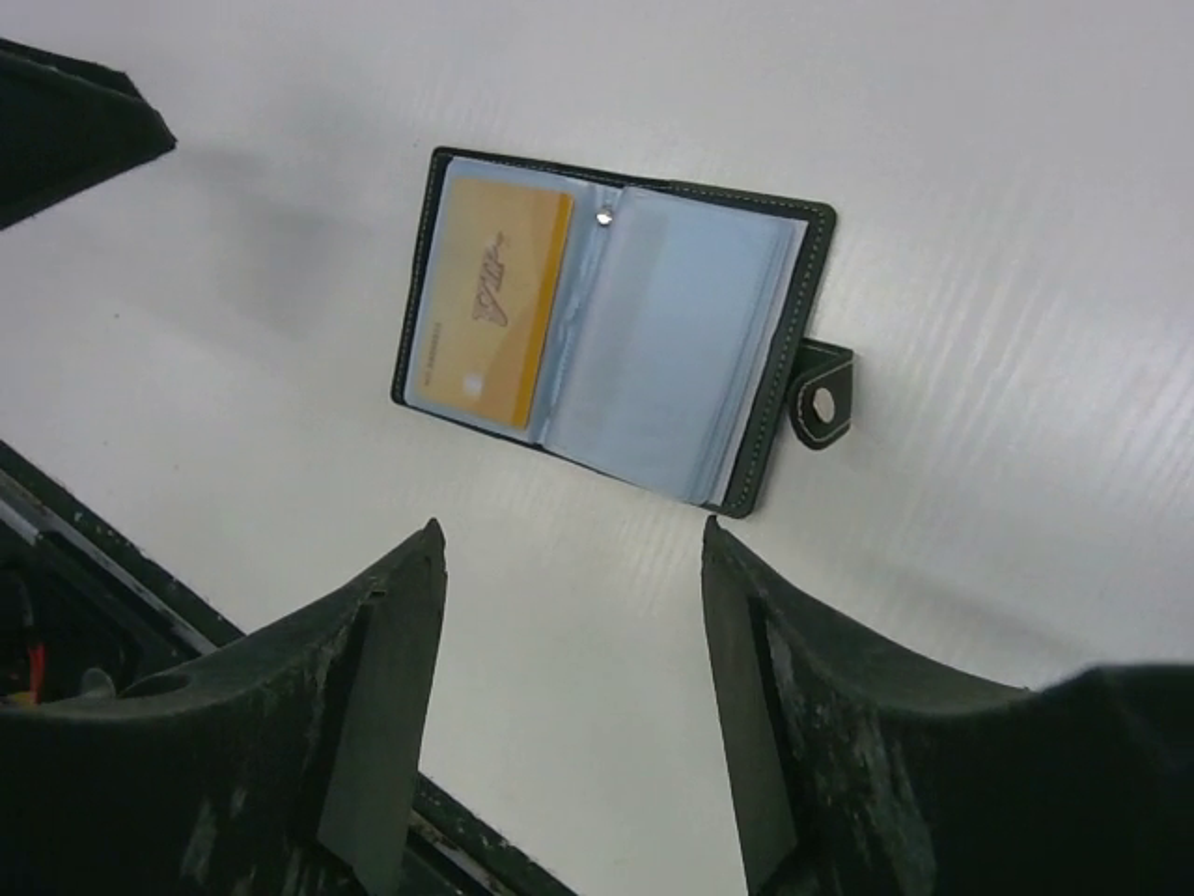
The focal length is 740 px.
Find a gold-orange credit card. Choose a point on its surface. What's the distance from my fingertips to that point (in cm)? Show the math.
Where the fingertips would meet: pixel (571, 549), depth ~ 14.9 cm
Gold-orange credit card: pixel (504, 232), depth ~ 26.7 cm
Forward = object depth - fingertip depth = 26.7 - 14.9 = 11.8 cm
Right of the fingertips ~ -2.9 cm
Down from the fingertips ~ -10.0 cm
Total distance = sqrt(forward**2 + right**2 + down**2) = sqrt(11.8**2 + (-2.9)**2 + (-10.0)**2) = 15.7 cm
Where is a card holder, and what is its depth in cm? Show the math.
Position in the image: (637, 353)
Opposite edges: (599, 472), (649, 181)
Apparent size = sqrt((649 - 599)**2 + (472 - 181)**2) = 295 px
Real size ~ 10.2 cm
Depth = focal length * real size / apparent size = 740 * 10.2 / 295 = 25.6 cm
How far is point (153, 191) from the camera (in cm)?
37.0
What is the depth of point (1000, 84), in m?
0.208
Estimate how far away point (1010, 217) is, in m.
0.208
